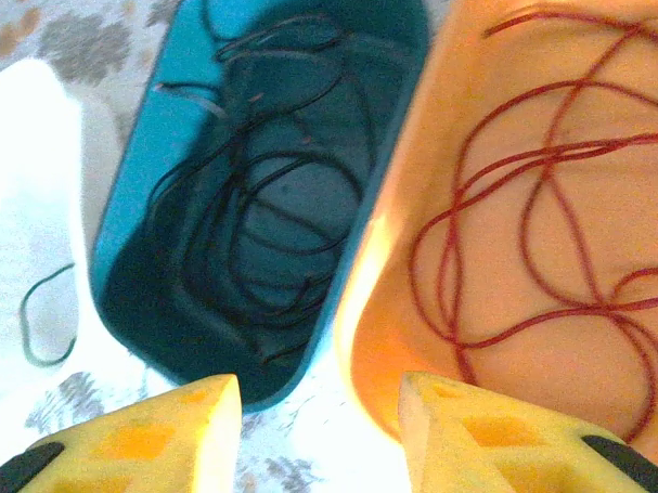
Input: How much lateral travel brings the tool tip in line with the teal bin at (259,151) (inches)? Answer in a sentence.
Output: Measured sideways from the fingers, the position of the teal bin at (259,151) is 1.5 inches left.
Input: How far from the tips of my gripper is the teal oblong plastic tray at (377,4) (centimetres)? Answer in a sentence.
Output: Right now, the teal oblong plastic tray at (377,4) is 21.4 centimetres from the gripper tips.
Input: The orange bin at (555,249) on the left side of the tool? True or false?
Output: False.
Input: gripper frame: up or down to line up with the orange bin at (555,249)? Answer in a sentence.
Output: For pointing at the orange bin at (555,249), the required vertical shift in the gripper's own frame is down.
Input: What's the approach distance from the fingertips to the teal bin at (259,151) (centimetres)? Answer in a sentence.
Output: Measured along the approach axis, the fingertips are short of the teal bin at (259,151) by 22.4 centimetres.
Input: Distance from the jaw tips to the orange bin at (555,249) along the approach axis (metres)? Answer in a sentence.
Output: The approach depth from the fingertips to the orange bin at (555,249) is about 0.121 metres.
